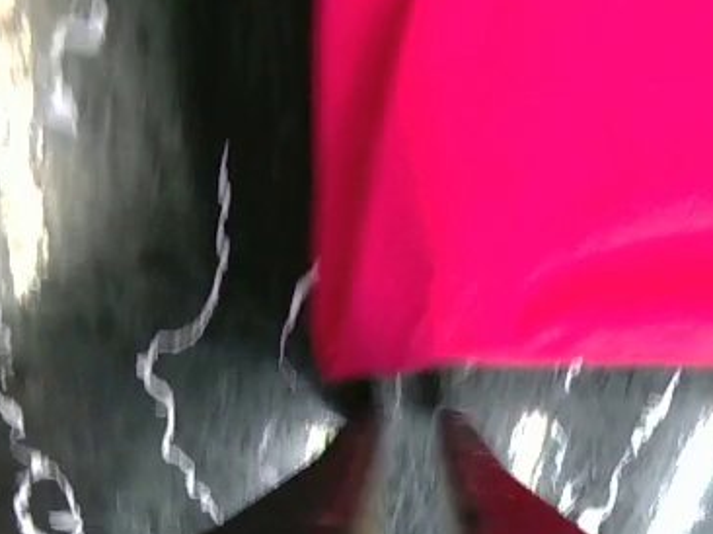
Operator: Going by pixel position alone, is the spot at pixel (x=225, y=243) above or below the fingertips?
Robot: above
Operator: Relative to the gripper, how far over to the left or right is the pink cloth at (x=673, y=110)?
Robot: right: 44 millimeters
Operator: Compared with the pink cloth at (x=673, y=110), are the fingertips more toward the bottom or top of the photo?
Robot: bottom
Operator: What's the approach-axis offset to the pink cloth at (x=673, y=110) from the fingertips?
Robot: 27 millimeters
